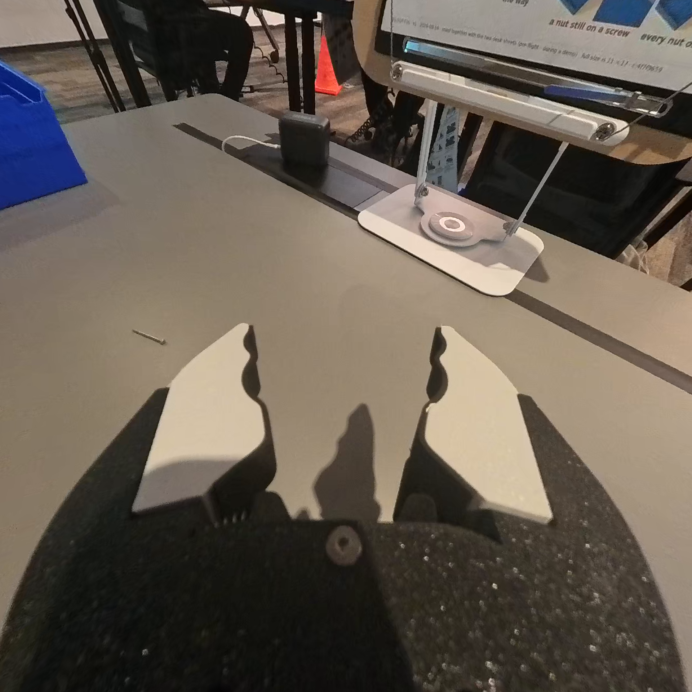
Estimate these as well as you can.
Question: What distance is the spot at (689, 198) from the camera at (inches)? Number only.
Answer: 48.3

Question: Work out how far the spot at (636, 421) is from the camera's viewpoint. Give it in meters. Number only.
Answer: 0.257

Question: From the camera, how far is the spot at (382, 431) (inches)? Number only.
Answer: 9.3

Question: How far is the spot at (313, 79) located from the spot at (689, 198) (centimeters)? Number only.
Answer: 223.5

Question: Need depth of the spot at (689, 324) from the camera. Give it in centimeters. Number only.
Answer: 33.3

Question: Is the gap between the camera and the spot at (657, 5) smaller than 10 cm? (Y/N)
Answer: N

